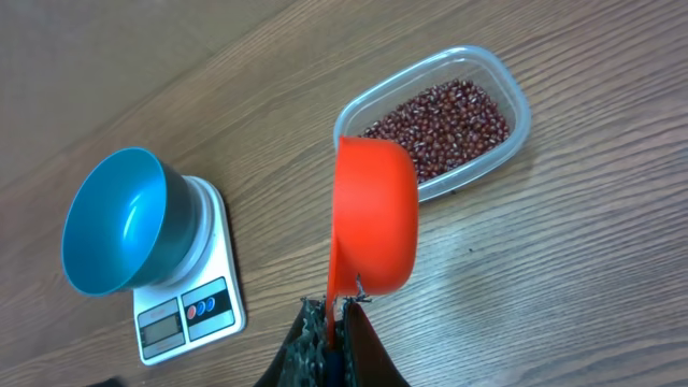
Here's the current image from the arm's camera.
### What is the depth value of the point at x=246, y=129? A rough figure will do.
49cm

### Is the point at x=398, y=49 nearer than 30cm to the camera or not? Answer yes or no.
No

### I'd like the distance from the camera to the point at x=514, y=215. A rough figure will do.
31cm

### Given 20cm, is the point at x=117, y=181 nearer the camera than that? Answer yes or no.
No

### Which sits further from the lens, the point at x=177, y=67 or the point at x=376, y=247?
The point at x=177, y=67

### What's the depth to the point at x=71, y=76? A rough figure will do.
55cm

